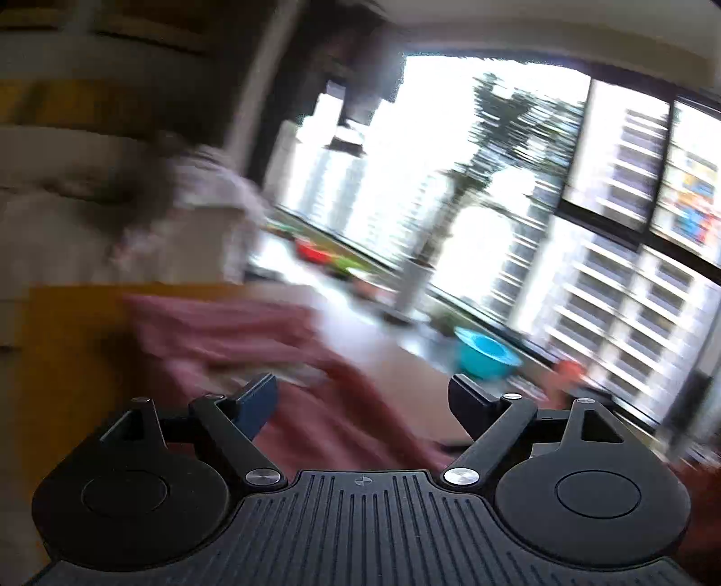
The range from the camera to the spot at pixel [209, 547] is 0.04 m.
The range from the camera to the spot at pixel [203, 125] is 1.19 m.
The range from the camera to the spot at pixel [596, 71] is 1.24 m.
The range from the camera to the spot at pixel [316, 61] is 1.29 m.
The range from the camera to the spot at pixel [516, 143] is 1.74 m.
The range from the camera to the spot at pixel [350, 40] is 2.01 m.
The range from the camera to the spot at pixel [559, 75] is 1.45 m.
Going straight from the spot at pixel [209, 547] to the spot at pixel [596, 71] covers 2.25 m.
